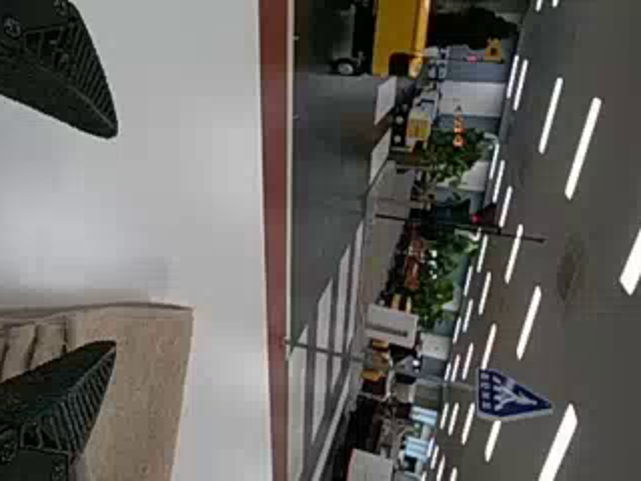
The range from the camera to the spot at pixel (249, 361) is 0.67 m.
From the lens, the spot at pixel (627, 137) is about 4.50 m away.
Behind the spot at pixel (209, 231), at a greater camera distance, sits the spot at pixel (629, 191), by 3.78 m.
